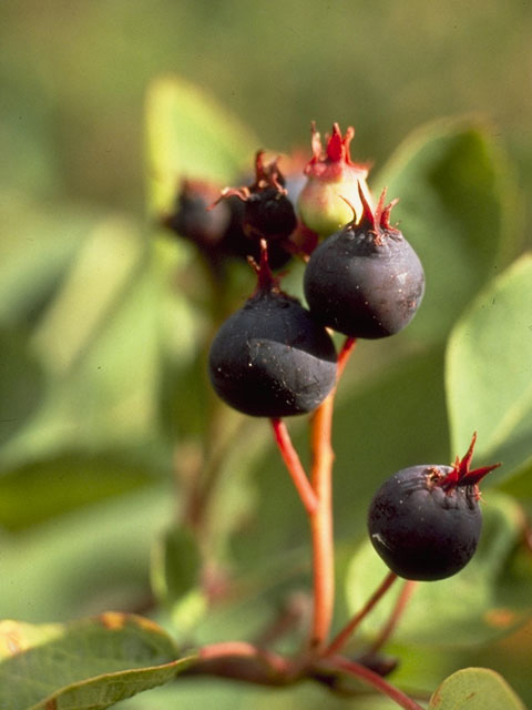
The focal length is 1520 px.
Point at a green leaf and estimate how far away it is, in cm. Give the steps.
Location: (452, 215)
Endpoints: (443, 337), (452, 120)
Apparent size = √((452 − 443)² + (337 − 120)²) = 217 px
Actual size ≈ 2.4 cm
Depth = focal length × actual size / apparent size = 1520 × 2.4 / 217 = 16.8 cm
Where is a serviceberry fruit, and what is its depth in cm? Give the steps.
Location: (273, 355)
Endpoints: (264, 242), (282, 415)
Apparent size = √((282 − 264)² + (415 − 242)²) = 174 px
Actual size ≈ 1.4 cm
Depth = focal length × actual size / apparent size = 1520 × 1.4 / 174 = 12.2 cm
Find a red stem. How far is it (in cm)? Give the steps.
Location: (324, 510)
Endpoints: (317, 648), (348, 337)
Apparent size = √((348 − 317)² + (648 − 337)²) = 313 px
Actual size ≈ 2.8 cm
Depth = focal length × actual size / apparent size = 1520 × 2.8 / 313 = 13.6 cm
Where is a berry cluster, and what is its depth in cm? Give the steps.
Location: (343, 303)
Endpoints: (256, 156), (442, 576)
Apparent size = √((442 − 256)² + (576 − 156)²) = 459 px
Actual size ≈ 3.8 cm
Depth = focal length × actual size / apparent size = 1520 × 3.8 / 459 = 12.6 cm
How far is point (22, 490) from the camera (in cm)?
19.5
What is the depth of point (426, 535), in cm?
12.1
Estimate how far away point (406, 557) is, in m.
0.122
